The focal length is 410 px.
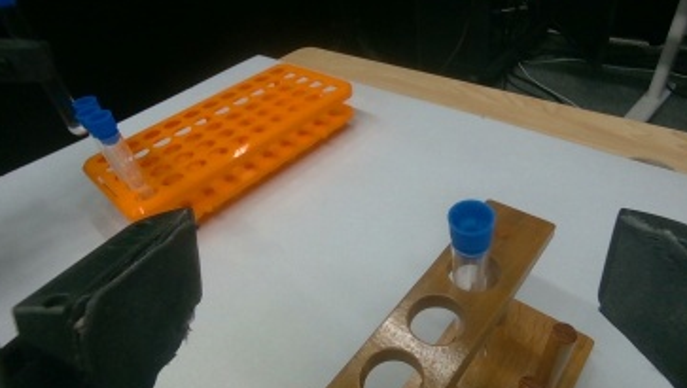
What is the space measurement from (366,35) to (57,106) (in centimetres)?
148.0

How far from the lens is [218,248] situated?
1.107 feet

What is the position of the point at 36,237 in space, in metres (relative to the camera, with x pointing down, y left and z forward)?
(0.040, 0.284, 0.387)

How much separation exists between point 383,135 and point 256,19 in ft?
3.666

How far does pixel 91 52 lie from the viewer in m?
0.978

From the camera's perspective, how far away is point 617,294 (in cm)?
7.9

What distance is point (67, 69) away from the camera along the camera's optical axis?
3.083ft

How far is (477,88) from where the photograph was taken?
51.3cm

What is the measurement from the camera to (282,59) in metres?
0.682

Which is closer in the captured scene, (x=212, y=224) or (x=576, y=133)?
(x=212, y=224)

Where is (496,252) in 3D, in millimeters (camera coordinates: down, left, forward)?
(26, -68, 181)

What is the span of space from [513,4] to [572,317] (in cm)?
176.6

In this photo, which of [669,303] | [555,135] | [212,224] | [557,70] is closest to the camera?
[669,303]

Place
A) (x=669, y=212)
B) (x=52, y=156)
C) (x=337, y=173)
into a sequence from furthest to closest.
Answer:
1. (x=52, y=156)
2. (x=337, y=173)
3. (x=669, y=212)

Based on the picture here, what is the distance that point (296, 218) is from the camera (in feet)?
1.150

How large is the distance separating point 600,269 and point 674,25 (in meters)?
1.466

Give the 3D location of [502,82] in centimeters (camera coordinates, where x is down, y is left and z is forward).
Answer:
(-48.4, -68.9, 176.3)

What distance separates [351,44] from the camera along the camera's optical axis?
1.678 meters

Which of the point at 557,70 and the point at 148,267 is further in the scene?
the point at 557,70

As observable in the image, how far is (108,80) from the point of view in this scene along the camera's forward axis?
1021mm

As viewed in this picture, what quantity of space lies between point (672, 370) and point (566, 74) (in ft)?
6.489

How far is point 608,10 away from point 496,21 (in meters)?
0.385

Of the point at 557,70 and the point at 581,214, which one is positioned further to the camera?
the point at 557,70
